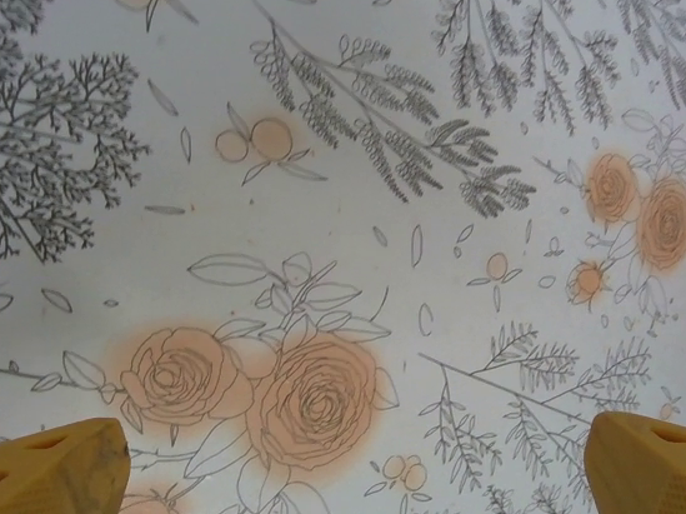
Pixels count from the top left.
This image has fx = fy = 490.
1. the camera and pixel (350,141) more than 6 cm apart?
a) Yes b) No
a)
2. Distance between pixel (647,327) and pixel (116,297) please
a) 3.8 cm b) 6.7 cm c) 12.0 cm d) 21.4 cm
d)
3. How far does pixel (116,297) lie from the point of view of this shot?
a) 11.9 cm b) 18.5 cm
a)
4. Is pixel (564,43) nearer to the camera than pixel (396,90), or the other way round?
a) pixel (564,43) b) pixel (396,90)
b)
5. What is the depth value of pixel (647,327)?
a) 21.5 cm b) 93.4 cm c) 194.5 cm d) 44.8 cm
a)
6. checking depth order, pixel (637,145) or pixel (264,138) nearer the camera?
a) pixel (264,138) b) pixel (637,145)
a)
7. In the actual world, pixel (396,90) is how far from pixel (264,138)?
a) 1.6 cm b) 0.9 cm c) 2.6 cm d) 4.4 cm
d)
